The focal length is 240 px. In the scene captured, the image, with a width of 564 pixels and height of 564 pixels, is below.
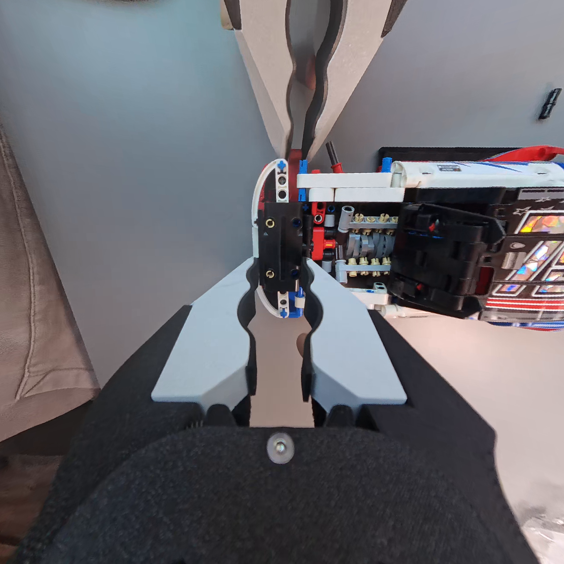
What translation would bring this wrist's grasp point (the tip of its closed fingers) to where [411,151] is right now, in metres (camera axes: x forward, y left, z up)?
(0.012, -0.090, 0.076)

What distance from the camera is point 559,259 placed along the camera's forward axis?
0.122m

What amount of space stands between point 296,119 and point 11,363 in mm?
267

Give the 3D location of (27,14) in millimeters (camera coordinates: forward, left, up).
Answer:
(143, 153, 161)

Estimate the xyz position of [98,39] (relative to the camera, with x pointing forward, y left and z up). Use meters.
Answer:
(0.147, 0.114, 0.151)

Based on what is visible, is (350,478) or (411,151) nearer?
(350,478)

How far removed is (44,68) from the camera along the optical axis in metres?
0.151

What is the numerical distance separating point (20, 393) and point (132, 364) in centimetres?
20.4

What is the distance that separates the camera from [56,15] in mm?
143

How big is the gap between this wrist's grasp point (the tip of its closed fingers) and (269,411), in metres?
0.177

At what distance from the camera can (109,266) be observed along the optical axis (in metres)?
0.194

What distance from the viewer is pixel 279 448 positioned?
0.172 feet

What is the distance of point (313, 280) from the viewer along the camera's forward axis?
0.367 feet

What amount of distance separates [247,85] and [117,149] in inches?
3.98

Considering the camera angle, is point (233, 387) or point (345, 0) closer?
point (233, 387)

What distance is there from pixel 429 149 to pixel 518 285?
10.3 cm

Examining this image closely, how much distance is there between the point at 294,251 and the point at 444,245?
0.078 meters

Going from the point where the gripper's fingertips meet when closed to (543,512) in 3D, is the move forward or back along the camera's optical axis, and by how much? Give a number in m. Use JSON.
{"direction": "forward", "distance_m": 0.148}

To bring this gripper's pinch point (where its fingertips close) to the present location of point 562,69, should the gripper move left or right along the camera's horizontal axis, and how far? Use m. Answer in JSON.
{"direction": "right", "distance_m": 0.182}

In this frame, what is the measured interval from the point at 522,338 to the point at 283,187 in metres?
0.260

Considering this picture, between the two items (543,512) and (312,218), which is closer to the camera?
(312,218)

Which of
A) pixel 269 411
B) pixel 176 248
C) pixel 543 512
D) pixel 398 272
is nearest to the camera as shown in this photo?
pixel 398 272

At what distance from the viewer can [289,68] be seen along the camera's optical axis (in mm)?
106

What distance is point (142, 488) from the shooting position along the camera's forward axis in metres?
0.044

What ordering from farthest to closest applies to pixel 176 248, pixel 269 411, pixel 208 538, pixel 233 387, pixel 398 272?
pixel 269 411 > pixel 176 248 > pixel 398 272 > pixel 233 387 > pixel 208 538

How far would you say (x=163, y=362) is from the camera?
0.236ft

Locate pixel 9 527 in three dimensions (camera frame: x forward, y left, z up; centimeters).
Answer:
(149.4, 172.2, -155.1)
